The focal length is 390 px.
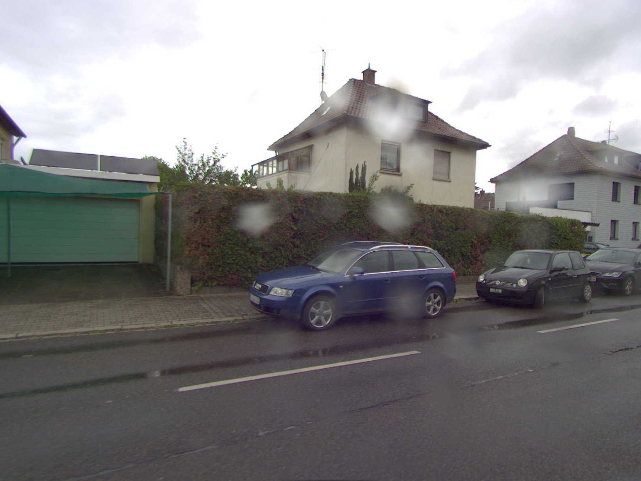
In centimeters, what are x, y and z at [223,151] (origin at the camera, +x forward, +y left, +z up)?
(1753, 426, 377)

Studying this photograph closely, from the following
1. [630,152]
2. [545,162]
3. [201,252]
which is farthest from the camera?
[630,152]

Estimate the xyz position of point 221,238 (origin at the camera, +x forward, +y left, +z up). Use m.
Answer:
(9.36, 2.32, 0.05)

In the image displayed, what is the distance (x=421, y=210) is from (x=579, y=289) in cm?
481

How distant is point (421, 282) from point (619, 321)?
4.07 metres

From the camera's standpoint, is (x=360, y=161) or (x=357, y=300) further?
(x=360, y=161)

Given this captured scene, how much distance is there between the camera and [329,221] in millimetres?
10751

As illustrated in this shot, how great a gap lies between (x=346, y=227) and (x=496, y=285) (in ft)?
13.7

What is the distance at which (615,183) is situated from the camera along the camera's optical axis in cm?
3052

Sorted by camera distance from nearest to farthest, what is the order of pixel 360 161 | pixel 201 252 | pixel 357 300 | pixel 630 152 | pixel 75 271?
pixel 357 300, pixel 201 252, pixel 75 271, pixel 360 161, pixel 630 152

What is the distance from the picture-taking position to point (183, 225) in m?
9.13

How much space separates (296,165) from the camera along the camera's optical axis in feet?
75.1

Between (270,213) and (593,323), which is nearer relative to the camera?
(593,323)

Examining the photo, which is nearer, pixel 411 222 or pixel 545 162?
pixel 411 222

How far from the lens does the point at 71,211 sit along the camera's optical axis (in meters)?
12.8

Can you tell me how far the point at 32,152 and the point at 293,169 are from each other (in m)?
11.1

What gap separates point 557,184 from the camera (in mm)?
31289

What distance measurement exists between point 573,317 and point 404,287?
11.8 ft

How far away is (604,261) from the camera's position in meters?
12.4

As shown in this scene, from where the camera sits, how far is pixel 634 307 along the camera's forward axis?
9.32m

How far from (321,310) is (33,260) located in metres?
10.4

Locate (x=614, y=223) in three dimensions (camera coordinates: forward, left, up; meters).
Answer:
(30.53, -23.25, 1.25)

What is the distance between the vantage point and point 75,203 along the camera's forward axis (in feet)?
41.9
